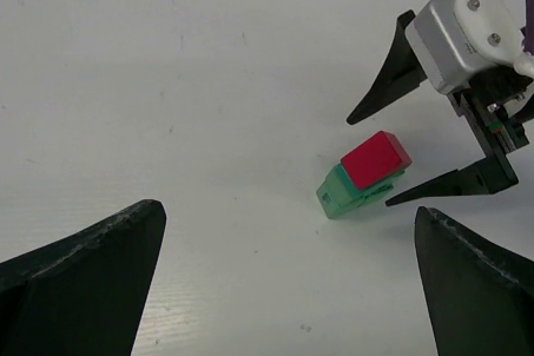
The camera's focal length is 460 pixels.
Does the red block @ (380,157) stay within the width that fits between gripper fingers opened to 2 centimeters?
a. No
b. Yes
a

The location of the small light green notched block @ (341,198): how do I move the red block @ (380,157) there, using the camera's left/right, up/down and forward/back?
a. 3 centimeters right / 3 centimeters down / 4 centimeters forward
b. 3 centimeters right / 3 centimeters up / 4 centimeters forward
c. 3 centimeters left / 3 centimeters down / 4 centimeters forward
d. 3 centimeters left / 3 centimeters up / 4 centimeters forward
c

